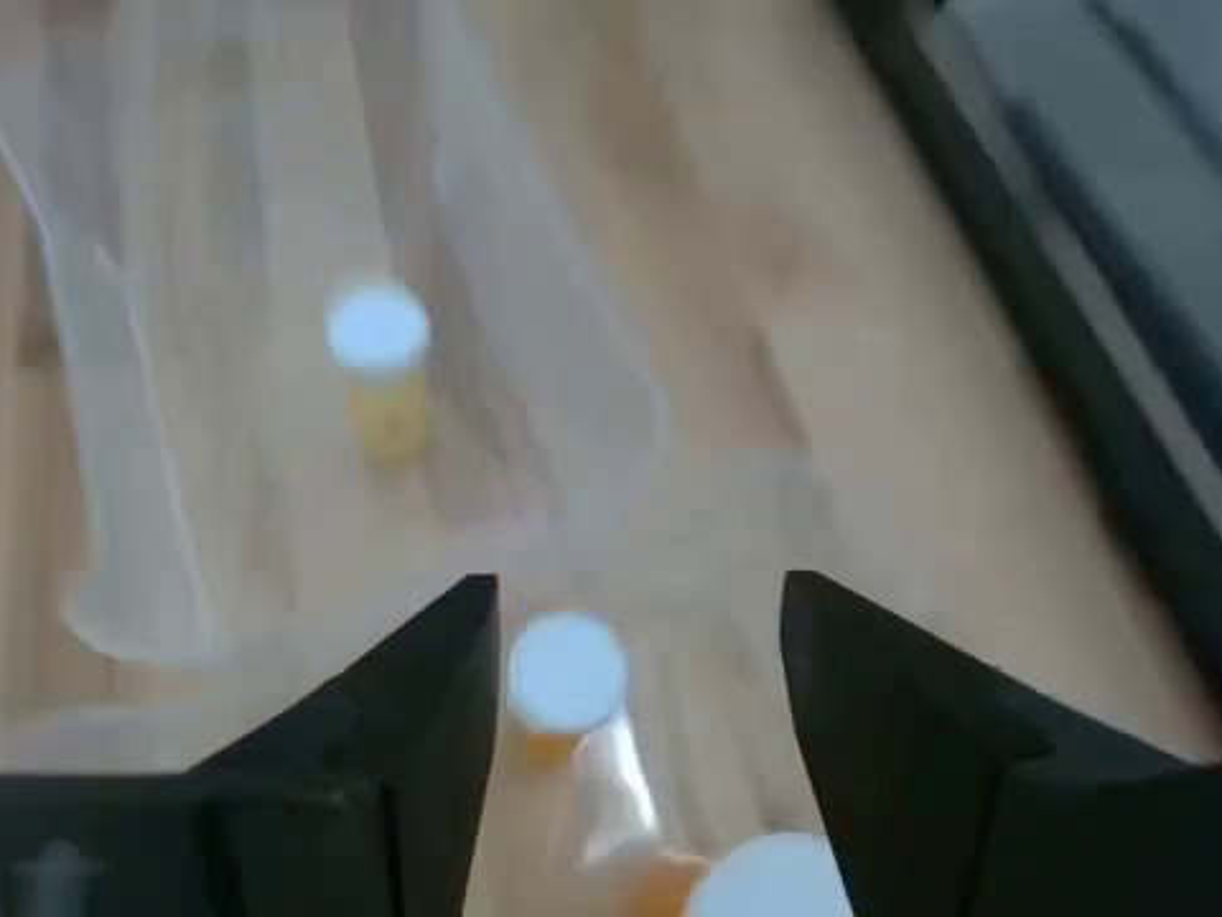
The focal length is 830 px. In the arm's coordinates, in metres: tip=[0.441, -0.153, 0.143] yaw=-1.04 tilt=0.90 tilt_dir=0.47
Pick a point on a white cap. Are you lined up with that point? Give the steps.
White cap: at (568, 663)
Going straight down, the gripper lands at: (549, 745)
Error right in the picture ≈ 0.004 m
Error up in the picture ≈ 0.016 m
Picture right, in the arm's axes = (cos(yaw), sin(yaw)) = (cos(-1.04), sin(-1.04)) = (0.506, -0.862)
Picture up, in the arm's axes = (-sin(yaw), cos(yaw)) = (0.862, 0.506)
Move = error right × picture right + error up × picture up = 0.004 × (0.506, -0.862) + 0.016 × (0.862, 0.506) = (0.016, 0.005) m
Target = tip + move = (0.441, -0.153) + (0.016, 0.005) = (0.457, -0.148) m
Distance to move = √(0.016² + 0.005²) = 0.017 m
Lined up (within 0.02 m)? 0.017 < 0.02, so yes
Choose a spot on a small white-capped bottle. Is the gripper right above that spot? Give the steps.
Small white-capped bottle: at (378, 314)
Going straight down, the gripper lands at: (549, 745)
Error right in the picture ≈ -0.047 m
Error up in the picture ≈ 0.108 m
Picture right, in the arm's axes = (cos(yaw), sin(yaw)) = (cos(-1.04), sin(-1.04)) = (0.506, -0.862)
Picture up, in the arm's axes = (-sin(yaw), cos(yaw)) = (0.862, 0.506)
Move = error right × picture right + error up × picture up = -0.047 × (0.506, -0.862) + 0.108 × (0.862, 0.506) = (0.069, 0.095) m
Target = tip + move = (0.441, -0.153) + (0.069, 0.095) = (0.510, -0.058) m
Distance to move = √(0.069² + 0.095²) = 0.117 m
Lined up (within 0.02 m)? 0.117 ≥ 0.02, so no
